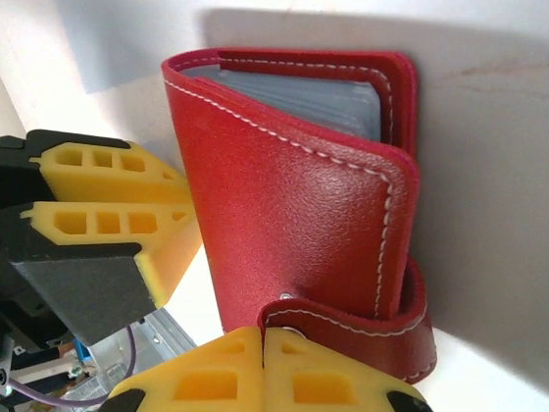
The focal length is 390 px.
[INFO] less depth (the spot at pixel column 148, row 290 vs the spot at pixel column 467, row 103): The spot at pixel column 467, row 103.
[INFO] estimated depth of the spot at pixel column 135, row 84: 0.166 m.
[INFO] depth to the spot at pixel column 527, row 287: 0.071 m.
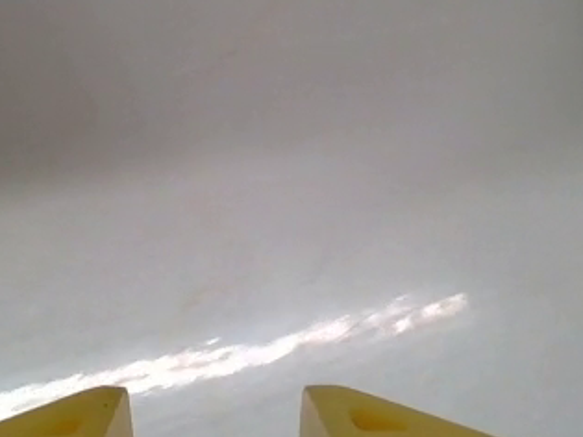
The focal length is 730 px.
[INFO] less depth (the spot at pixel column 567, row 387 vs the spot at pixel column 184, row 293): The spot at pixel column 184, row 293.
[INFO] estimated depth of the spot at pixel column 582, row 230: 0.201 m.
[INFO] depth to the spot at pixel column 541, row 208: 0.195 m.
